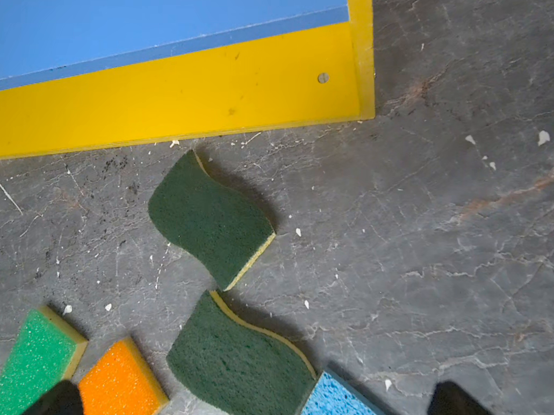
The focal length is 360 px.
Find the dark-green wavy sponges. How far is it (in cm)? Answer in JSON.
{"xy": [210, 220], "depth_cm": 31.5}
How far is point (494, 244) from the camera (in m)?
0.265
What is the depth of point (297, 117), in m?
0.323
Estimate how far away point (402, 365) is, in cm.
26.9
